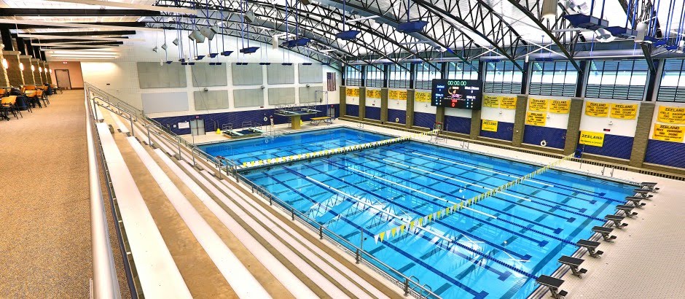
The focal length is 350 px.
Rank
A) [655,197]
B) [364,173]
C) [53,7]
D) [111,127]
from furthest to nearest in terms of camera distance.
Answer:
[364,173], [655,197], [53,7], [111,127]

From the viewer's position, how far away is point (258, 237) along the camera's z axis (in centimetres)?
421

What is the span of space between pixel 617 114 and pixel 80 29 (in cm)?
2127

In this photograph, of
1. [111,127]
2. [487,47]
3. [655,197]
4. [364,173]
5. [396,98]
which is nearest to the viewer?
[111,127]

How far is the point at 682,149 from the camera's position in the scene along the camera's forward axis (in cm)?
1442

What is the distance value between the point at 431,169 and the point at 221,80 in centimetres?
1693

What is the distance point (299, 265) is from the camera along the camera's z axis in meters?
4.37

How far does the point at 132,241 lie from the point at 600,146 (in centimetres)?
1997

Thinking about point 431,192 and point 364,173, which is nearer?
point 431,192

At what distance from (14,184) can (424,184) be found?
12778 mm

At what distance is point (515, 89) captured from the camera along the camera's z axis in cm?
1962

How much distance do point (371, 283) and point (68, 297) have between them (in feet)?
14.6

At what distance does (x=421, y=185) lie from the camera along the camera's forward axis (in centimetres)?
1427

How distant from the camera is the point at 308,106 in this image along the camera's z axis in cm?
2978

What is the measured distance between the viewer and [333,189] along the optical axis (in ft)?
45.1

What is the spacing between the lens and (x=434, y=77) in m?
24.0

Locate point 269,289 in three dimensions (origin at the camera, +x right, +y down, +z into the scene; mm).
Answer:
(-558, 1068, 2631)

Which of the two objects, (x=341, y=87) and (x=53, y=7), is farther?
(x=341, y=87)

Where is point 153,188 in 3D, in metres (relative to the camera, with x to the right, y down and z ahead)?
(-2.05, 0.42, 3.75)

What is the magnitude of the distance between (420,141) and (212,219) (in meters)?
19.5

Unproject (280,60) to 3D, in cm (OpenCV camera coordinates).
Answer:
(-495, -717, 2775)

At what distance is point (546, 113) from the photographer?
1823 cm

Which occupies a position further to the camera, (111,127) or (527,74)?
(527,74)
